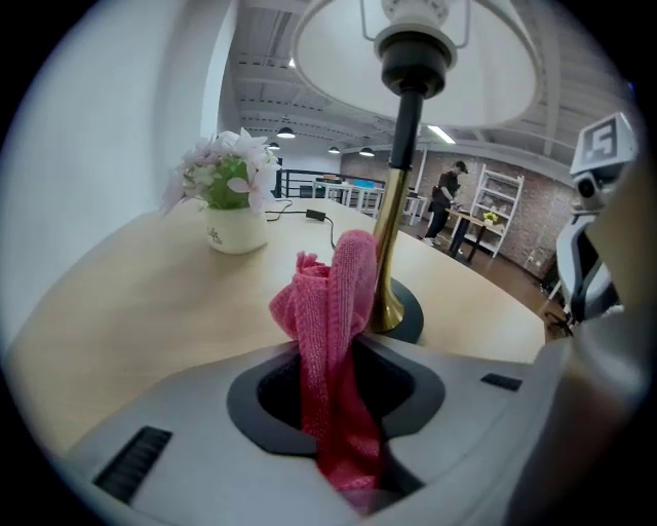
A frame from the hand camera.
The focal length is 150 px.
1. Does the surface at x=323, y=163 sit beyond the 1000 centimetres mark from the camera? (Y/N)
N.
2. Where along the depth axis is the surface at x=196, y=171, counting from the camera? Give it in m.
The surface at x=196, y=171 sits about 0.144 metres away.
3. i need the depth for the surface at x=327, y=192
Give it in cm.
The depth is 292.2 centimetres.
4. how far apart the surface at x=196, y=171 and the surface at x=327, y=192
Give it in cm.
Roughly 304.1 centimetres in a straight line.
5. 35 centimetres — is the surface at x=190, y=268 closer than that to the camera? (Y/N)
Y.
